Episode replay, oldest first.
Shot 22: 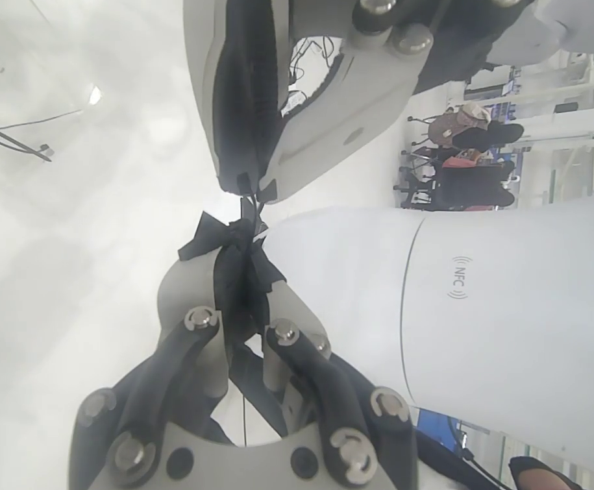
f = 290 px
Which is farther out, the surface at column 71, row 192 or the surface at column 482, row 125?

The surface at column 482, row 125 is further away.

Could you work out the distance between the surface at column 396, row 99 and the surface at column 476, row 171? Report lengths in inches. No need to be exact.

157 inches or so.

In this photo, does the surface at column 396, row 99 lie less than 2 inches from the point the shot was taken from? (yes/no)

no

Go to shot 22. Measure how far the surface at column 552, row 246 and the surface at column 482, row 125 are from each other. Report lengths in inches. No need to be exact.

Roughly 147 inches in a straight line.

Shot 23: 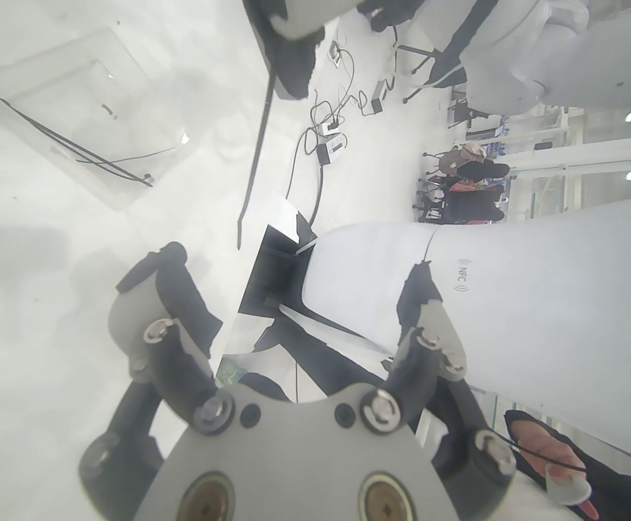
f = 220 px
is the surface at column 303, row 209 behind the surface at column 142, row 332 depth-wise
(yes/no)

yes

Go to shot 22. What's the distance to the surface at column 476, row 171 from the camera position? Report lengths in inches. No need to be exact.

140 inches.

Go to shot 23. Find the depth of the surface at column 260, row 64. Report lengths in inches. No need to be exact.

It's 12 inches away.

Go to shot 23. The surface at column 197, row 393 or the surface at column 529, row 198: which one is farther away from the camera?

The surface at column 529, row 198 is further.

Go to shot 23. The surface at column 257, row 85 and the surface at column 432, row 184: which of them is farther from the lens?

The surface at column 432, row 184, it's more distant.

